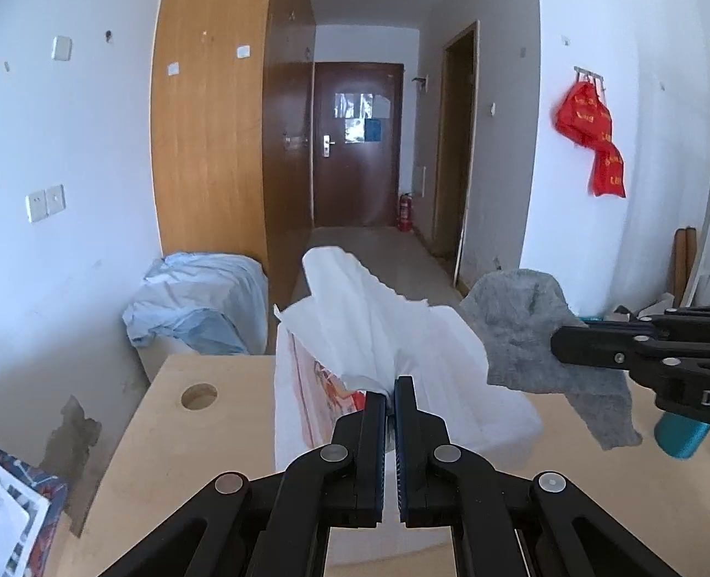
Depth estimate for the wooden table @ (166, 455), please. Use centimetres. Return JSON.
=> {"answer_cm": 32.7}
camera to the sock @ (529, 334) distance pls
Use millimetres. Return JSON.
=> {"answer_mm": 160}
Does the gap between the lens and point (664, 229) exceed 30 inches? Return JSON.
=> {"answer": true}
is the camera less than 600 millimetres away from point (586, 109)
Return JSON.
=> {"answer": false}
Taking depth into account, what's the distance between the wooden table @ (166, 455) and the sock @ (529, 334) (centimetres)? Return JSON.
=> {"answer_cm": 40.5}
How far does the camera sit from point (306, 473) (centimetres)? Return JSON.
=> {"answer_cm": 7.1}
